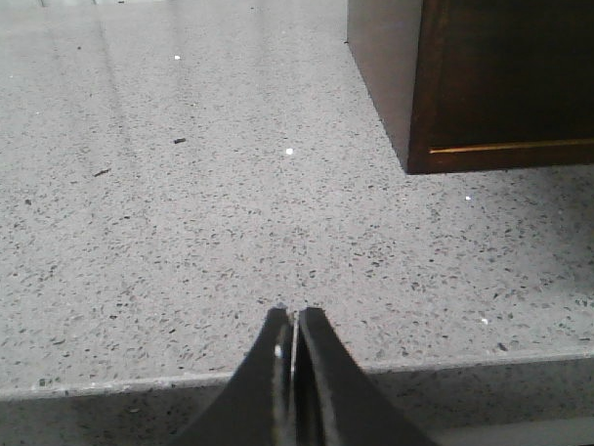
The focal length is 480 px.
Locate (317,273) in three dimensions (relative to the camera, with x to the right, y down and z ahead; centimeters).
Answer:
(0.9, 2.1, 20.6)

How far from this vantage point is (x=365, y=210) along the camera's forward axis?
24.0 centimetres

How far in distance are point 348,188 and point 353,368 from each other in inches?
6.98

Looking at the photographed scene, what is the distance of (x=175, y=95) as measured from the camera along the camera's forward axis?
379 mm

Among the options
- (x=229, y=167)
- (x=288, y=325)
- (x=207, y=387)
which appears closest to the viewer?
(x=288, y=325)

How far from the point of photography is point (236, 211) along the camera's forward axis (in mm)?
245

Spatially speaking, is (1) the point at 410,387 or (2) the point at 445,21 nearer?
(1) the point at 410,387

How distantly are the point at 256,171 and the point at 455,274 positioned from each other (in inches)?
5.00

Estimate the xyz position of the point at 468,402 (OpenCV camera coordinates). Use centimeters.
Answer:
(6.1, 6.4, 17.7)

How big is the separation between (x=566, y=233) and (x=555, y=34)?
0.090 meters

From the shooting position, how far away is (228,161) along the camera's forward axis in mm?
288

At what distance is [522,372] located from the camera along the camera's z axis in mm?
169

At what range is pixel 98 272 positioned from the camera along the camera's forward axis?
213 mm

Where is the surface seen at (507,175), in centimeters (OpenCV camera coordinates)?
(11.2, -2.5, 25.7)

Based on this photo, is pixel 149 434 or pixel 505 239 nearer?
pixel 149 434

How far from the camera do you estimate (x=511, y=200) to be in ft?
0.787

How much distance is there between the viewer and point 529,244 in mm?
214

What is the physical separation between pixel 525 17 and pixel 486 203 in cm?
8.6

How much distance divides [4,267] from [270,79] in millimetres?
251

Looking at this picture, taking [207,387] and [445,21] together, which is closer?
[207,387]

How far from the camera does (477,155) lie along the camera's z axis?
255 millimetres

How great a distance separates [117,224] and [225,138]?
0.100 m

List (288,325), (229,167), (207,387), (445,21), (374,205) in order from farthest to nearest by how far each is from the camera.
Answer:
1. (229,167)
2. (374,205)
3. (445,21)
4. (207,387)
5. (288,325)
